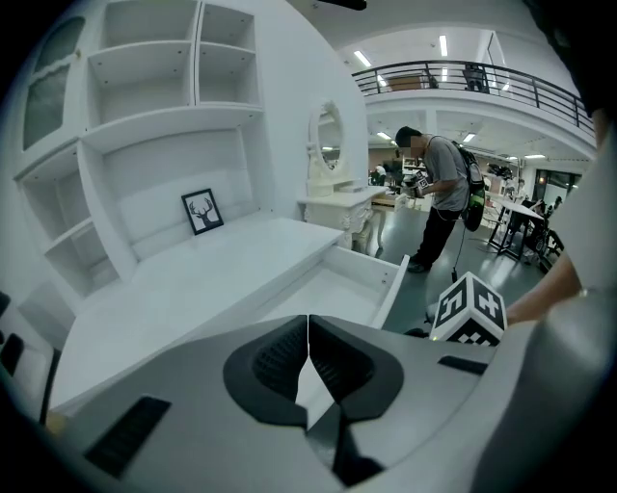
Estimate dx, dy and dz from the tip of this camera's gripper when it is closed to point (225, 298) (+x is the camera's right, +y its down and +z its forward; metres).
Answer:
(-0.182, 0.062, 0.160)

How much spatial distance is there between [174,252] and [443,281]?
2.332m

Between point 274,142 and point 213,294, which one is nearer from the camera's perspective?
point 213,294

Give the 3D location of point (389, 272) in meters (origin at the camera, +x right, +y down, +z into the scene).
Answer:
(0.250, 0.088, 0.416)

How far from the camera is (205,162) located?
0.604 metres

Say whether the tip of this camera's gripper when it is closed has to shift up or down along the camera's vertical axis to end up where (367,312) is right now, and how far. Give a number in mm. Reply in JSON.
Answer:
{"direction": "down", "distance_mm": 135}

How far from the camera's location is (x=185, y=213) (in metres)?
0.591

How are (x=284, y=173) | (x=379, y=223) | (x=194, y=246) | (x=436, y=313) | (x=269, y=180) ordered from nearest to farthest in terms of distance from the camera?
(x=436, y=313), (x=194, y=246), (x=269, y=180), (x=284, y=173), (x=379, y=223)

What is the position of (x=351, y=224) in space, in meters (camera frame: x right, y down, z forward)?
(0.297, -0.133, 1.001)

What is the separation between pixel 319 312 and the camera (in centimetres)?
37.9

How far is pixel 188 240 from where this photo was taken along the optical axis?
0.579 m

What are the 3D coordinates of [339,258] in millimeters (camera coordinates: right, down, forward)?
(115, 55, 538)

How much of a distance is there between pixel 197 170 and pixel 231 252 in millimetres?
521

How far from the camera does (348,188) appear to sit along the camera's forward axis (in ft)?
4.285

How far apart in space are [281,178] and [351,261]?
0.799 metres

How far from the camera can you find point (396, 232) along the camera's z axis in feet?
8.014

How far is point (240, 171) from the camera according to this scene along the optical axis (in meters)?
0.759

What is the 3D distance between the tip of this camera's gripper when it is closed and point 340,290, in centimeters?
36.2

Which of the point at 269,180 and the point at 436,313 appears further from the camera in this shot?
the point at 269,180

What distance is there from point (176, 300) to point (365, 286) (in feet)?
1.734

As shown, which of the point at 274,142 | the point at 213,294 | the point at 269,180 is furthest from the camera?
the point at 274,142

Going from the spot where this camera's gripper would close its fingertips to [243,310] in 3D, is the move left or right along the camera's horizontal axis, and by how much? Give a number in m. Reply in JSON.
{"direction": "left", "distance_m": 0.144}

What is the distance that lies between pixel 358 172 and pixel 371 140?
3841 millimetres

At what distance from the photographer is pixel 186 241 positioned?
1.876 ft

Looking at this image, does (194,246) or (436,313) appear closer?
(436,313)

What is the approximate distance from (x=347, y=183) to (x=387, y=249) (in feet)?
3.758

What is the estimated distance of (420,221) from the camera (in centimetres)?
284.5
